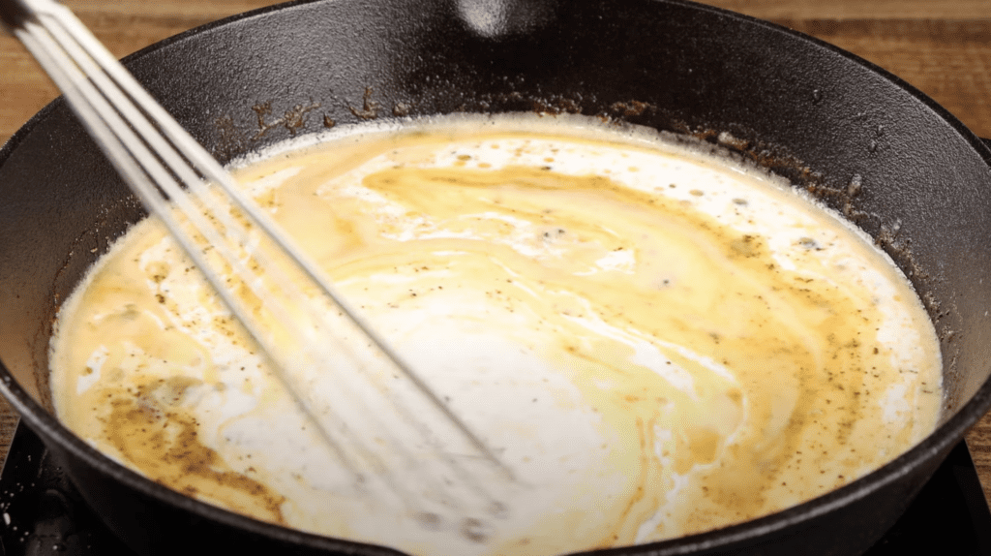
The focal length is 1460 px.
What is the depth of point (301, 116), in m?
0.444
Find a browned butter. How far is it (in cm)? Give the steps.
Location: (527, 337)
Edge pixels: (57, 337), (932, 337)
Size in the image = 932 - 57 = 875 px
Real size ≈ 22.5 cm
Distance = focal length · real size / size in the image = 1460 · 22.5 / 875 = 37.5 cm
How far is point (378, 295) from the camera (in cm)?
39.0
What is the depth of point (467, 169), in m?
0.436
